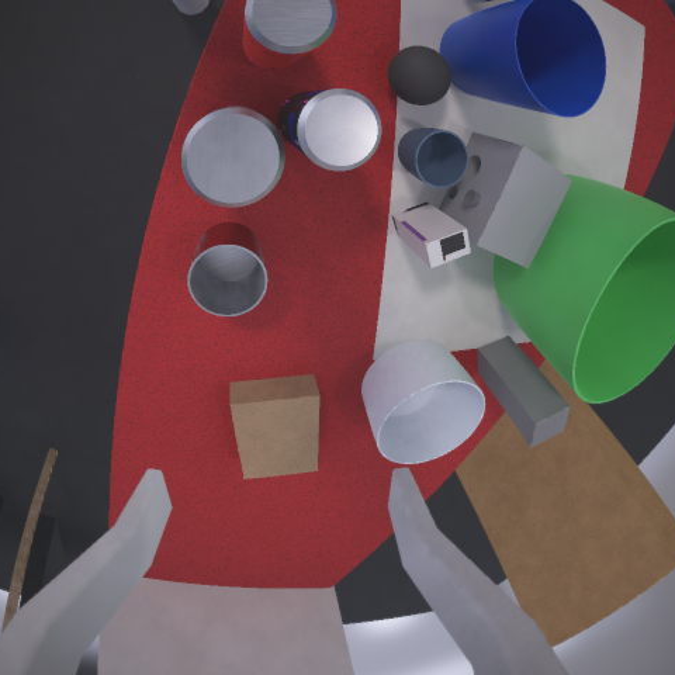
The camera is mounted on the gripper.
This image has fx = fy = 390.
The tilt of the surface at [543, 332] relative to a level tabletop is 89 deg.
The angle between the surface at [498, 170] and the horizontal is 90 deg.
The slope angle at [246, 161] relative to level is 0 deg.
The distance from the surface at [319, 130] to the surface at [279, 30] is 6.6 centimetres.
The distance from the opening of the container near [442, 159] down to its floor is 4.5 centimetres.
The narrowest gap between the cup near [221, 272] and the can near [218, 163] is 4.5 centimetres.
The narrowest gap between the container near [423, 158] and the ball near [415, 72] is 2.2 centimetres.
